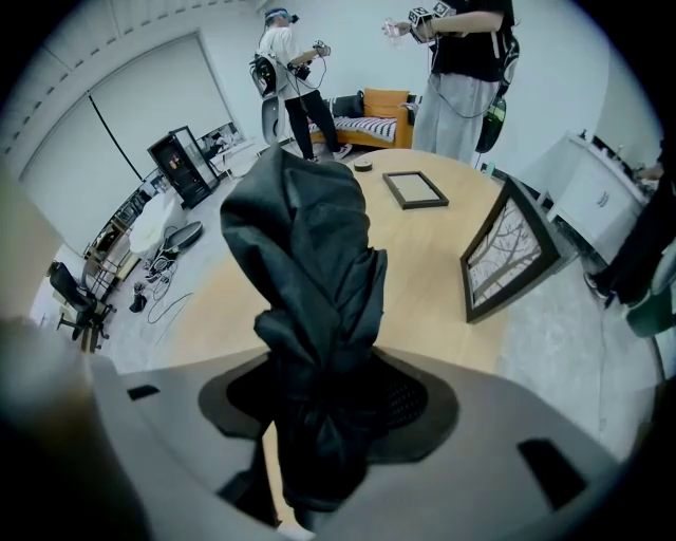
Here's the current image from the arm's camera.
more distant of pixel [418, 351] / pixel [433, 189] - pixel [433, 189]
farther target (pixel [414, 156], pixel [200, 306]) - pixel [414, 156]
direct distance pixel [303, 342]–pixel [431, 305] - 19 cm
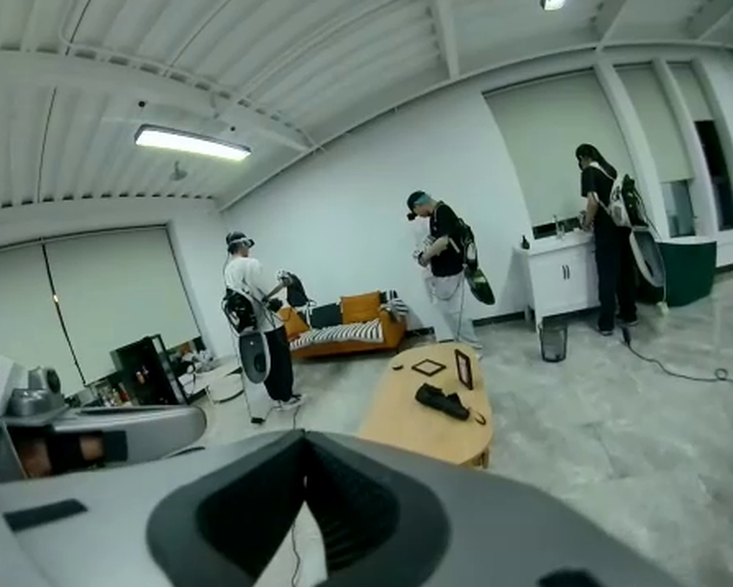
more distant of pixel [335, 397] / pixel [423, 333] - pixel [423, 333]
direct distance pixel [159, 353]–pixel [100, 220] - 178 cm
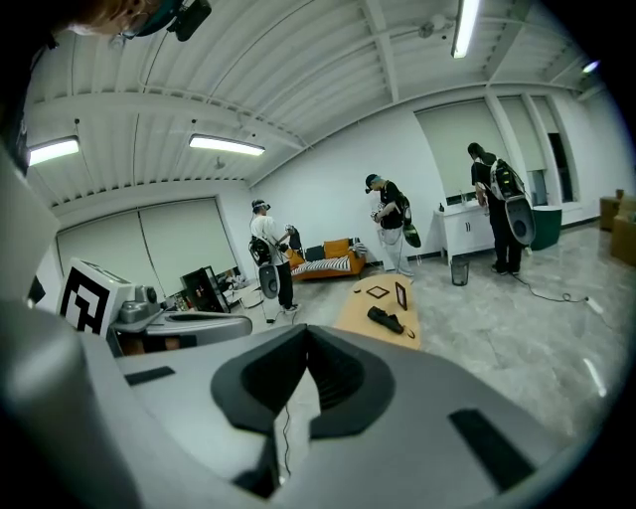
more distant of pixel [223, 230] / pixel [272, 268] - pixel [223, 230]
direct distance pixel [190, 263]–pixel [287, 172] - 284 cm
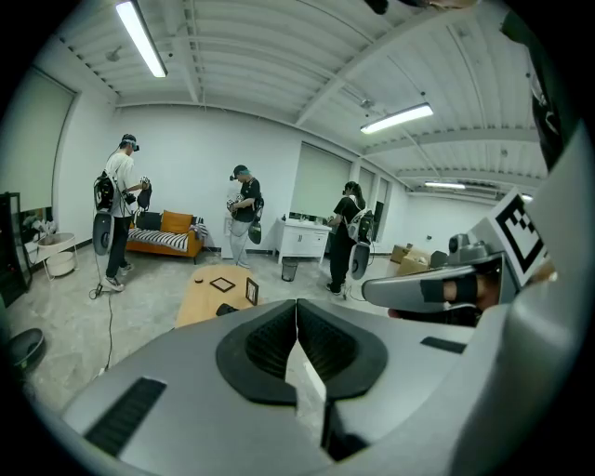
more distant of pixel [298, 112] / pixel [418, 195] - pixel [418, 195]
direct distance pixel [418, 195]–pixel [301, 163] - 487 cm
